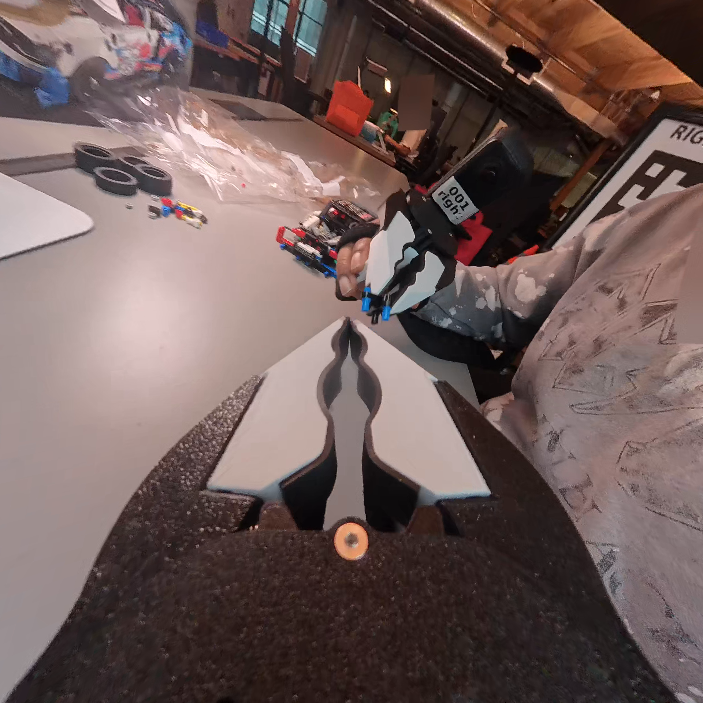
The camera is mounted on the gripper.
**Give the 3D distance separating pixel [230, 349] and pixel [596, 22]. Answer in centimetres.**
about 653.3 cm

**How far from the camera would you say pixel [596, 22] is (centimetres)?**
about 387.1 cm

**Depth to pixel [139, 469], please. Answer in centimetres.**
about 17.5 cm

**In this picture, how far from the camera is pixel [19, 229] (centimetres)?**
about 25.9 cm

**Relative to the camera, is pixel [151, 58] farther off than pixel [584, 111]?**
no

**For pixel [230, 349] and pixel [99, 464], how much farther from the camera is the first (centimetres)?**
about 10.1 cm

